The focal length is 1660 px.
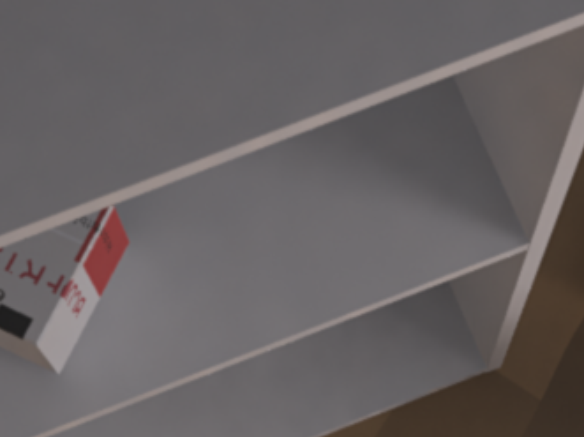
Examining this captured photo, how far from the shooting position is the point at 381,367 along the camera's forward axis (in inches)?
26.83

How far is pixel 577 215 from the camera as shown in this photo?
70.6cm

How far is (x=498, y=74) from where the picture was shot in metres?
0.478

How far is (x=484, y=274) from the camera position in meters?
0.610

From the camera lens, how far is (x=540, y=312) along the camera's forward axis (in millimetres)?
693

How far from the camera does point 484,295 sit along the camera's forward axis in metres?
0.625

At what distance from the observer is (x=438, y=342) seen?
0.684 metres

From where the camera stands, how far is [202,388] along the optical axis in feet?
2.235
